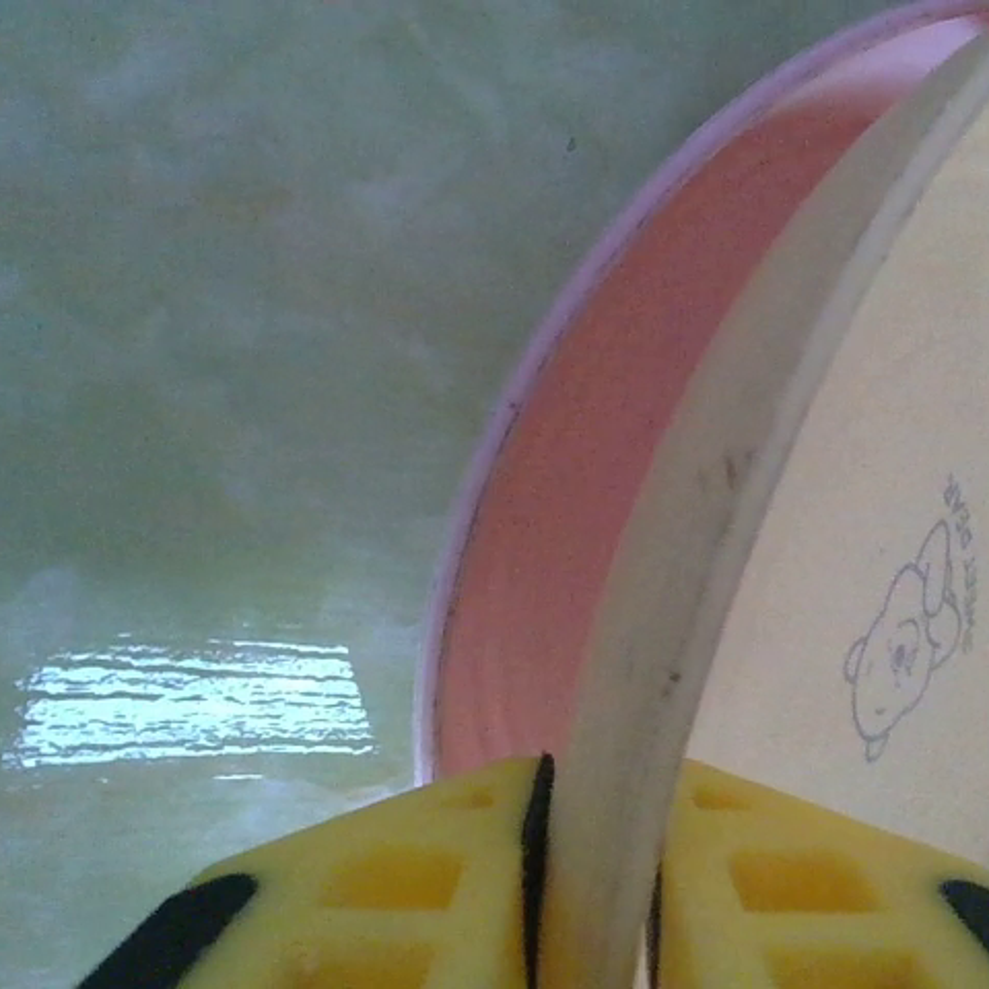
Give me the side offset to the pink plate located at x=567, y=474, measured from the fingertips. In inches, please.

0.2 inches left, approximately.

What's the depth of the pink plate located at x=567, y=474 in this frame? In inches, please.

5.0 inches from the camera.

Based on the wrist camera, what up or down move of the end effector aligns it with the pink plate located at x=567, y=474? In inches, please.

0.5 inches up relative to the gripper axis.

